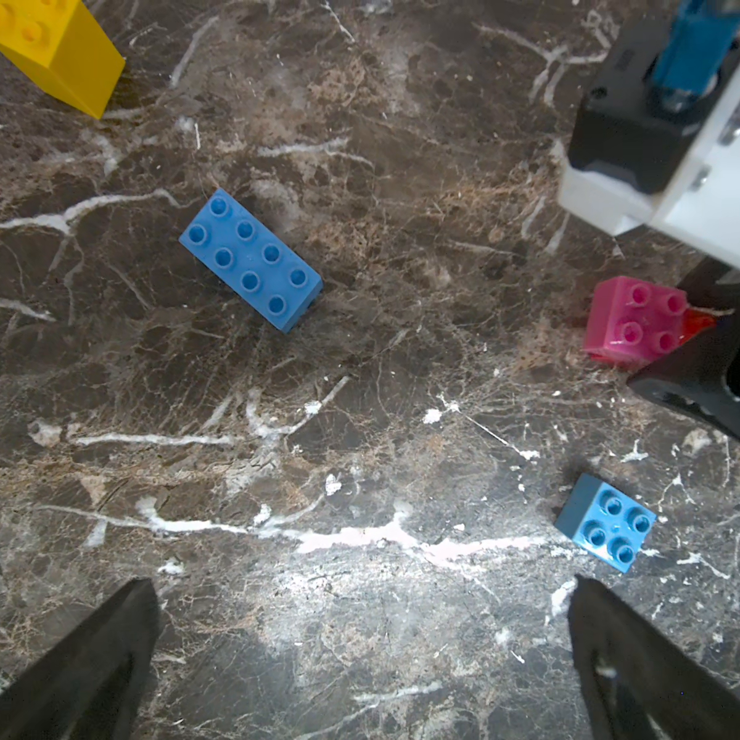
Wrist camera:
Measuring how far the small blue brick located at (228,240) is from the yellow brick located at (47,34), with the tape's end hooked on the yellow brick located at (47,34), which way does the tape run across the photo: right or left?

right

Rotate this picture by 180°. Which side is the small blue brick located at (228,240) on relative to the pink brick located at (635,319), right or left?

right

Suppose a calibration error shifted a marker from the yellow brick located at (47,34) to the pink brick located at (635,319). In which direction is the shift, right or left?

right

Cropping away the upper part of the picture bit by bit, which of the pink brick located at (635,319) or the yellow brick located at (47,34) is the last to remain?

the pink brick

